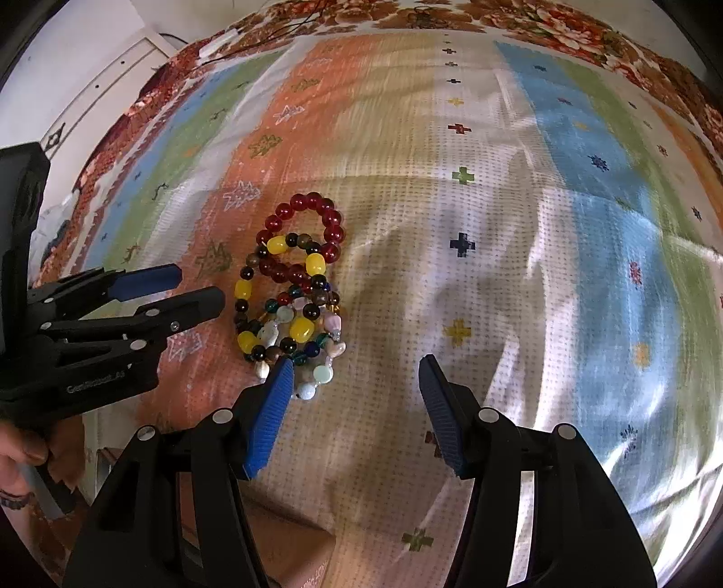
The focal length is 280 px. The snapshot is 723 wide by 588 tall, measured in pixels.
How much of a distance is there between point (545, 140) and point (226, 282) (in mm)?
298

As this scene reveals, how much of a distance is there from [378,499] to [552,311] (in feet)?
0.469

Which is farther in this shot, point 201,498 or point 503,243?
point 503,243

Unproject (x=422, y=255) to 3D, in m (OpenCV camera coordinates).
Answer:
(0.037, -0.025, 0.165)

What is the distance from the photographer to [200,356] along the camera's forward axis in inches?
6.76

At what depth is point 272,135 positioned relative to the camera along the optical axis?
9.85 inches

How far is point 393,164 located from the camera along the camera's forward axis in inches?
7.65

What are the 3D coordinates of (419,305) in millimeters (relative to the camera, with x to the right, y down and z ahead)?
(33, 5, 155)

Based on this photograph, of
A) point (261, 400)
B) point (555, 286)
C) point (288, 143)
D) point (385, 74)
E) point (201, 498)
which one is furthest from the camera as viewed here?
point (385, 74)

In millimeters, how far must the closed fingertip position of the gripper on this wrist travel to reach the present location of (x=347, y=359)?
26

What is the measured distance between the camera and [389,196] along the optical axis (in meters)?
0.184

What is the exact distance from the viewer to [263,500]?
12.9cm

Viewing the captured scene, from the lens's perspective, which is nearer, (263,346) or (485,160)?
(263,346)

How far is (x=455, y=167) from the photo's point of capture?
182 millimetres

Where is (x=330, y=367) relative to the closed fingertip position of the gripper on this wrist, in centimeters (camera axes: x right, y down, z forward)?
(-1.7, 0.2, 1.9)

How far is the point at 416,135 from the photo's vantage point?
20.2 centimetres

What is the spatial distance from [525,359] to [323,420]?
0.383 feet

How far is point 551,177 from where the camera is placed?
161 millimetres

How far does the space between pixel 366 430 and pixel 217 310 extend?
0.342 feet

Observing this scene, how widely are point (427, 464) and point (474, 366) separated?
0.058 metres

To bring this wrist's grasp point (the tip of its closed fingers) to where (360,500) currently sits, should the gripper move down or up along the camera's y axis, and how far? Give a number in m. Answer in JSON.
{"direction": "down", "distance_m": 0.073}

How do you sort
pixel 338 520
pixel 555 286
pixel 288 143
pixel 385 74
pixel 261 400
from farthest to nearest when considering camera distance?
pixel 385 74 → pixel 288 143 → pixel 555 286 → pixel 338 520 → pixel 261 400

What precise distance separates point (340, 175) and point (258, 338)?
135mm

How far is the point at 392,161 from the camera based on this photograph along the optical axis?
19.6 centimetres

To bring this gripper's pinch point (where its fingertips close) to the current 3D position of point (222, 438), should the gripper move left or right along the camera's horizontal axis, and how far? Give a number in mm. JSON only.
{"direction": "left", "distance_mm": 39}

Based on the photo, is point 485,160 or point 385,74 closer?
point 485,160

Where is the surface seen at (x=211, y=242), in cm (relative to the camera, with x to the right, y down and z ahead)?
(-12.7, -4.6, 21.0)
